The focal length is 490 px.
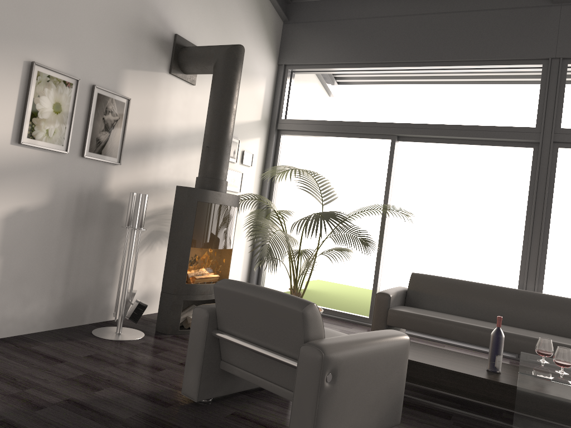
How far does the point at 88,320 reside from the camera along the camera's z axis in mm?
4089

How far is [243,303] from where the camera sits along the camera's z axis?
2.56 metres

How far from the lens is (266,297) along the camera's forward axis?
8.00 feet

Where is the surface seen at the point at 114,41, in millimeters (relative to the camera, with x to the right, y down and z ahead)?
(-1399, -1256, 4045)

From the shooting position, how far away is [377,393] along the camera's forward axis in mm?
2513

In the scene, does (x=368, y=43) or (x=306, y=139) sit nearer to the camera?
(x=368, y=43)

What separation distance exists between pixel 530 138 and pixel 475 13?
151 cm

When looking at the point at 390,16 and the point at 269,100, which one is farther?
the point at 269,100

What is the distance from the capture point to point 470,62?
543cm

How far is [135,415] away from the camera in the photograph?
2.49 m

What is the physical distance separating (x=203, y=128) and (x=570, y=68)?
12.7 ft

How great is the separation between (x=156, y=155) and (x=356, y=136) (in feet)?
8.19

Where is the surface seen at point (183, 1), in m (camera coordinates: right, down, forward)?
(-0.98, -1.85, 4.73)

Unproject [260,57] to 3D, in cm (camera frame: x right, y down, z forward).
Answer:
(-31, -170, 608)

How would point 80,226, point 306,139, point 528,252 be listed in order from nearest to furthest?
point 80,226 → point 528,252 → point 306,139

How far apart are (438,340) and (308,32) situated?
401 cm

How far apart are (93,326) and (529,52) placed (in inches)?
195

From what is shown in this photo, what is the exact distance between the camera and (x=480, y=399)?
3.13 m

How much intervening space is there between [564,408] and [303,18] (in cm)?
515

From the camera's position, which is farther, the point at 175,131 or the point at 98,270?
the point at 175,131

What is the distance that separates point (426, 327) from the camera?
13.9 ft

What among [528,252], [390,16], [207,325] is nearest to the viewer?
[207,325]

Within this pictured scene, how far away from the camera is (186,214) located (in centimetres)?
414
